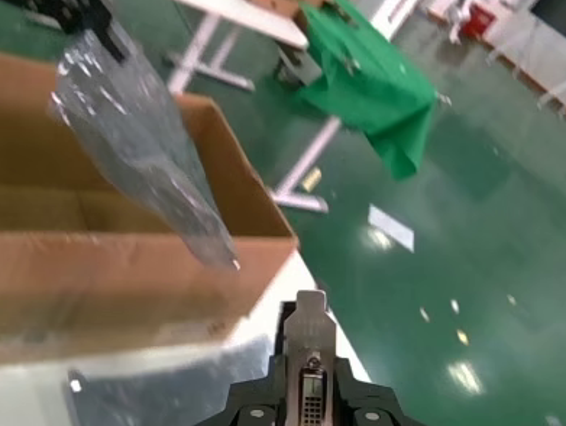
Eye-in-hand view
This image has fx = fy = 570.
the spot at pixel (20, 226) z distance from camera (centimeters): 61.0
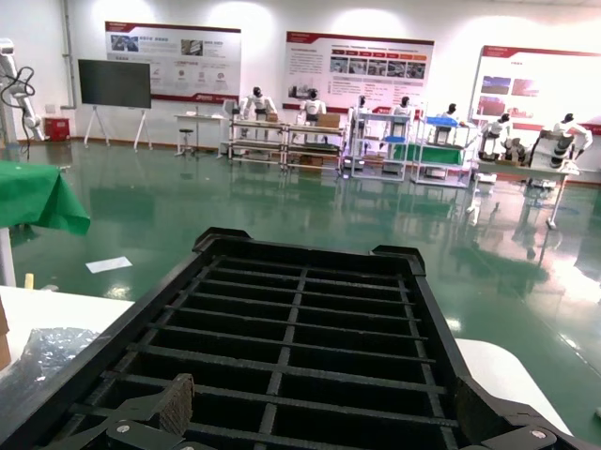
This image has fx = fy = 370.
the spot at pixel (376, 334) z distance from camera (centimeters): 39.8
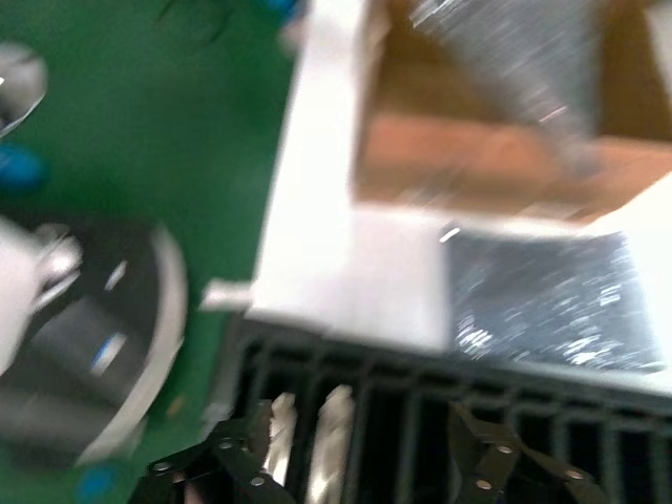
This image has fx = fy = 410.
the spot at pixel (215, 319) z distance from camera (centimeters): 114.4
